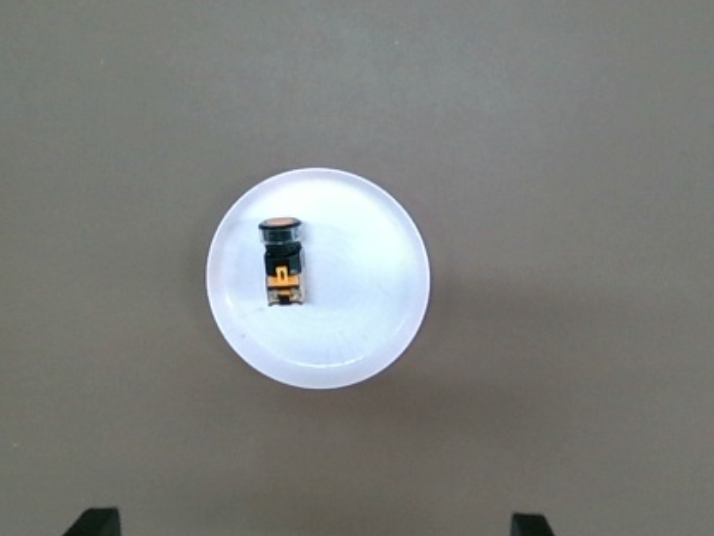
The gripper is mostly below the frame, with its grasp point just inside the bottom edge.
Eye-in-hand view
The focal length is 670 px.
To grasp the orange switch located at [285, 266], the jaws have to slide left.
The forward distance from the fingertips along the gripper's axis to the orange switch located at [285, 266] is thirty-seven centimetres.
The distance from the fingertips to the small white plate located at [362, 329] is forty-one centimetres.
